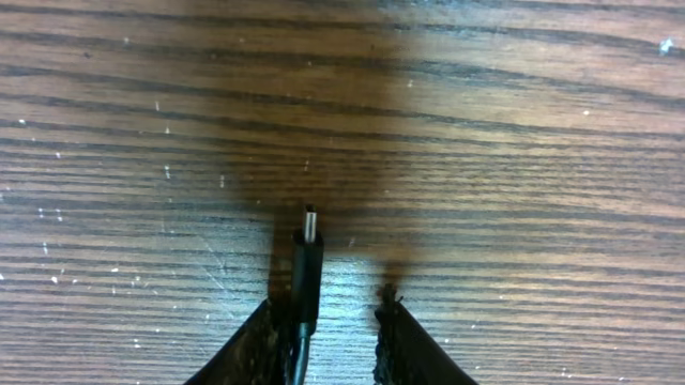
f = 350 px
Q1. What's the range from the camera to pixel <267, 229>? Give it in cm.
A1. Looks like 8.9 centimeters.

Q2. What distance separates pixel <122, 182> from the camera? Give it in cm.
A2. Estimated at 8.3 centimeters.

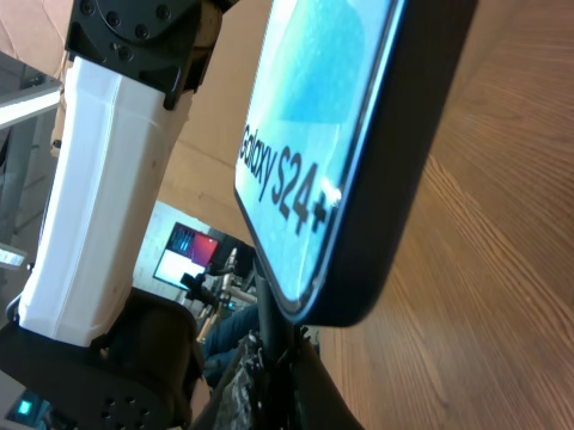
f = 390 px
Q3. What's the range from the camera to pixel <136, 331>? Give it in cm.
A3. Looks like 29.4 centimeters.

Q4. What distance separates pixel <476, 228> from the camera? Give it in cm.
A4. Estimated at 49.3 centimeters.

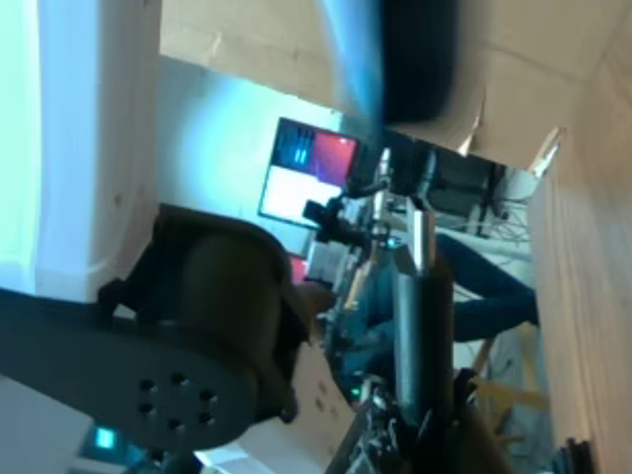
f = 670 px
Q5. What's the range from the camera to pixel <212, 107>? Give it in cm.
A5. Looks like 444.0 centimeters.

Q6. What distance separates pixel <200, 161> from the camera? Give it in cm.
A6. Estimated at 456.6 centimeters.

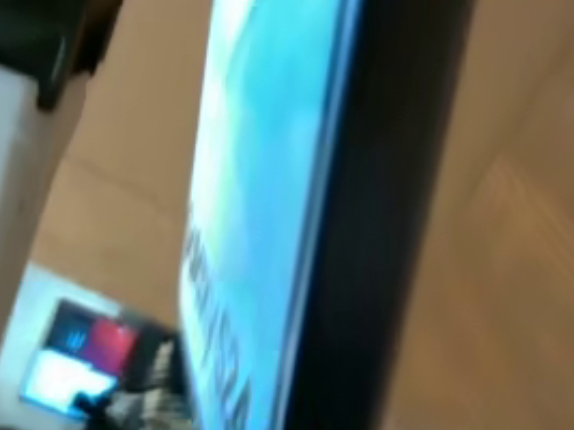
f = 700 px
Q7. What's the range from the camera to pixel <162, 99>? Give it in cm.
A7. Looks like 83.6 centimeters.

Q8. What distance separates pixel <568, 93> from the camera? Give it in cm.
A8. Estimated at 68.5 centimeters.

